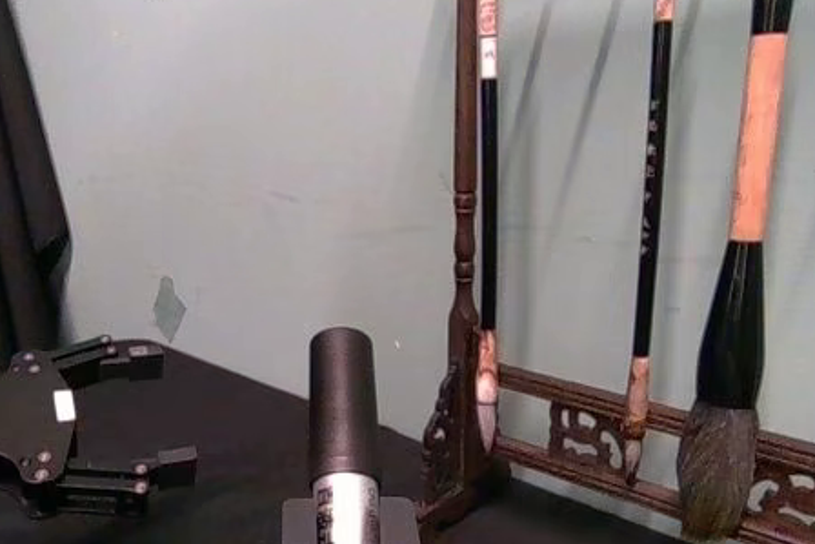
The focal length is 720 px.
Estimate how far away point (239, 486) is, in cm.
51.2
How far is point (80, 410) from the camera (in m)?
0.665
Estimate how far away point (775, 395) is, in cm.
36.8
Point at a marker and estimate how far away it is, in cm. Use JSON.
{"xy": [344, 484], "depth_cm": 15.5}
